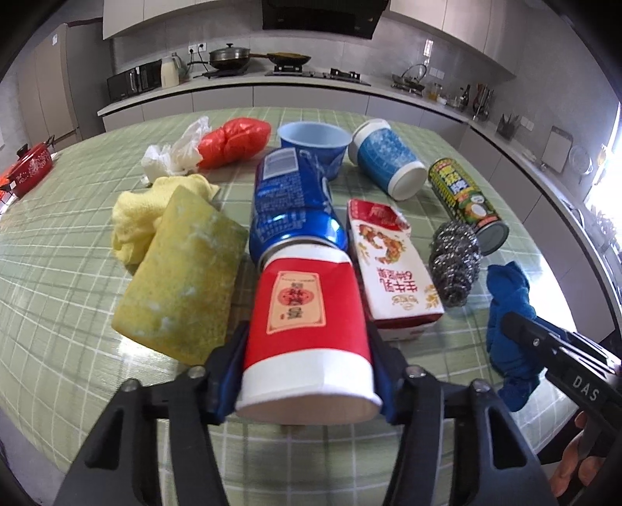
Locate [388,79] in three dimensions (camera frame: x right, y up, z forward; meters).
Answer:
(0.763, 1.656, 1.537)

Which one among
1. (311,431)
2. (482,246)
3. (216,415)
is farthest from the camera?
(482,246)

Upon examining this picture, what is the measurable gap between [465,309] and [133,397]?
0.23 metres

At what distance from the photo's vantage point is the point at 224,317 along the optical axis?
0.447 feet

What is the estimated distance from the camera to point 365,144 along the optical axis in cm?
24.2

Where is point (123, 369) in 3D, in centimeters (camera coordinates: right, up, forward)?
(-12.4, -7.2, 11.7)

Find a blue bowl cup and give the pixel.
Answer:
(315, 143)

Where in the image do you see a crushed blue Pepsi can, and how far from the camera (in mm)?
(292,198), 143 mm

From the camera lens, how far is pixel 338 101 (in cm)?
131.6

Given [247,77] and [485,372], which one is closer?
[485,372]

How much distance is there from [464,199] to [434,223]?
4.7 centimetres

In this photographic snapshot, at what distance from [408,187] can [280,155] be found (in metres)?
0.15

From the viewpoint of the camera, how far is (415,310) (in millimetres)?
129

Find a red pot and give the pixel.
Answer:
[27,167]

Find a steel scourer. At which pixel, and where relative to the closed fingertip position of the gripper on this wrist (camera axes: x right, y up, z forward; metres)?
[455, 260], offset (0.118, 0.038, 0.026)

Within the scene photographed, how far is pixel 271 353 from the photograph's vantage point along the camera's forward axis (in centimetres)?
8.0

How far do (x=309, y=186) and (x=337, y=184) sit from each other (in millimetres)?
127

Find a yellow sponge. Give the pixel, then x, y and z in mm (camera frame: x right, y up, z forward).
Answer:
(182, 280), at (-66, -8, 117)

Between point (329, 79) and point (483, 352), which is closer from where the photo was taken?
point (483, 352)

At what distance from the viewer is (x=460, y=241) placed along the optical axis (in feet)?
0.54

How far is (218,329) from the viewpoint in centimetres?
12.9

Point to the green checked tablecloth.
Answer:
[70, 249]

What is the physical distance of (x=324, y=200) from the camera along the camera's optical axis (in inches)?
5.72
